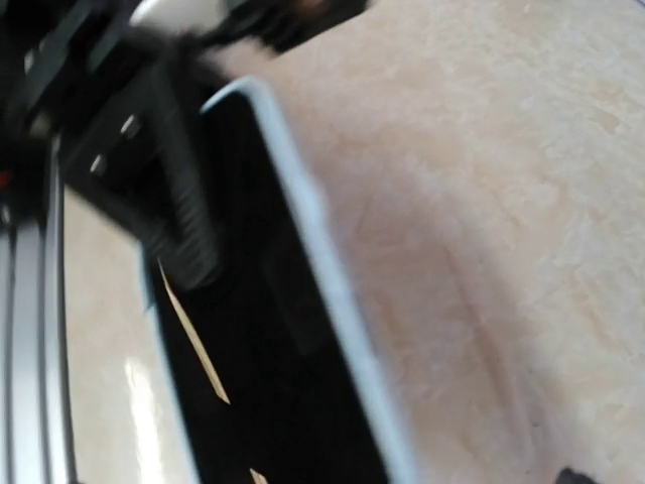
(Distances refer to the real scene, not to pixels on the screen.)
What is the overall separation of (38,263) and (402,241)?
0.301 m

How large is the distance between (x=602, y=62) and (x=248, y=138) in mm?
494

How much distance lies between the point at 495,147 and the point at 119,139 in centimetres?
35.0

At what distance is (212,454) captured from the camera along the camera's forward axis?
0.157m

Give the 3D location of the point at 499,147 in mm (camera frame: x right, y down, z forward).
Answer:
(161, -84, 437)

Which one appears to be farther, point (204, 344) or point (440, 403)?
point (440, 403)

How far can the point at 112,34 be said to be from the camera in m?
0.159

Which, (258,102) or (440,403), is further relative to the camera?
(440,403)

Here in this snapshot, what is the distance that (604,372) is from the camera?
32.0 centimetres

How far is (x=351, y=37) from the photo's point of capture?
0.542 meters

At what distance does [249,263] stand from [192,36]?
0.324 ft

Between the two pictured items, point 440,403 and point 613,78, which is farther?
point 613,78

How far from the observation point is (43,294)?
383mm

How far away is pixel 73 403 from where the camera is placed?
332 millimetres

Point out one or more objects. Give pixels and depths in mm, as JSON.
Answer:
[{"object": "phone", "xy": [272, 383], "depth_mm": 157}]

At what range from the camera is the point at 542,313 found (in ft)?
1.144

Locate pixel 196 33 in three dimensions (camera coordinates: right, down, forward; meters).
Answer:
(-0.049, -0.084, 0.194)

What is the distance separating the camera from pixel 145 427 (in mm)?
322
